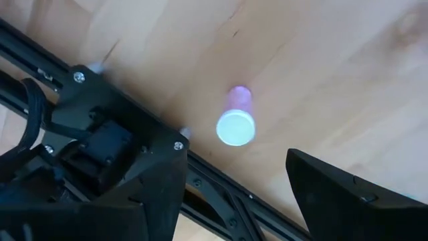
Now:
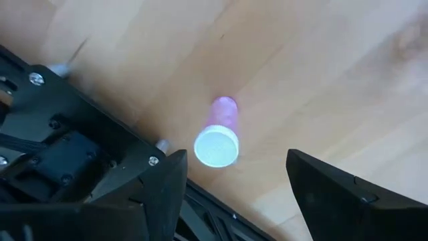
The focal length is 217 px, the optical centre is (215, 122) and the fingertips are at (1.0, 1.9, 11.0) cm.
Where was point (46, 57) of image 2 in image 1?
[85, 58]
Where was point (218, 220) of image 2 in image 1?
[236, 199]
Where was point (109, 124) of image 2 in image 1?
[140, 114]
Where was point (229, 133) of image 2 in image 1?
[246, 116]
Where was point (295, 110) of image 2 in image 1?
[303, 96]
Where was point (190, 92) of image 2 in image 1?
[209, 82]
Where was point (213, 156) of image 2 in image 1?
[233, 136]
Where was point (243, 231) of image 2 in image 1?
[259, 209]
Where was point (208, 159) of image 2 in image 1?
[228, 139]
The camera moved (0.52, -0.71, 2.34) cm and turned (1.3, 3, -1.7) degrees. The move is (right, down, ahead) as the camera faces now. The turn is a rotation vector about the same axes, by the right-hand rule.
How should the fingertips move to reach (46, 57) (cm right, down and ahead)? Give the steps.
Match in image 1: (85, 58)
Lens distortion: small
With the camera's turn undone = (85, 58) rotated by (-1.3, -3, 1.7) degrees = (72, 57)
Parallax in x = 72 − 46 = 26 px
Pixels from centre = 72 − 215 = -143 px
Depth = (focal length × move right − pixels from centre × move ahead) / parallax = (217 × 0.52 − (-143) × 2.34) / 26 = (112.84 − (-334.62)) / 26 = 447.46 / 26 = 17.2 cm
Right of the camera ≈ -13.6 cm
Down from the camera ≈ -5.2 cm
From the fingertips = (right, down, depth) − fingertips = (-13.6, -5.2, 17.2) − (1.0, 1.9, 11.0) = (-14.6, -7.1, 6.2) cm
Between the fingers? no
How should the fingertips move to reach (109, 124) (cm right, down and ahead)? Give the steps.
Match in image 1: (140, 114)
Lens distortion: small
With the camera's turn undone = (140, 114) rotated by (-1.3, -3, 1.7) degrees = (127, 116)
Parallax in x = 127 − 109 = 18 px
Pixels from centre = 127 − 215 = -88 px
Depth = (focal length × move right − pixels from centre × move ahead) / parallax = (217 × 0.52 − (-88) × 2.34) / 18 = (112.84 − (-205.92)) / 18 = 318.76 / 18 = 17.7 cm
Right of the camera ≈ -8.8 cm
Down from the camera ≈ 0.2 cm
From the fingertips = (right, down, depth) − fingertips = (-8.8, 0.2, 17.7) − (1.0, 1.9, 11.0) = (-9.8, -1.7, 6.7) cm
Between the fingers? no
